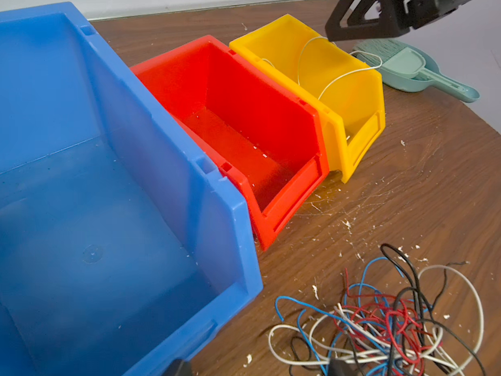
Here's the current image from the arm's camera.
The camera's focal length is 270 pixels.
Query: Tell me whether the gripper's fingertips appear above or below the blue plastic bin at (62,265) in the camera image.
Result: below
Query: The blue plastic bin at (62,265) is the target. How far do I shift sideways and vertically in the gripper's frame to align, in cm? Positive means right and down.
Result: -15.6, 4.8
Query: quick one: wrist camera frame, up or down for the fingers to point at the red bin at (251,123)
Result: up
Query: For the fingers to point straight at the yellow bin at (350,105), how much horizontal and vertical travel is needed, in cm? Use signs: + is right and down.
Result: 12.6, -4.1
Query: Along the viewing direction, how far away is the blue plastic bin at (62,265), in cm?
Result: 21.9
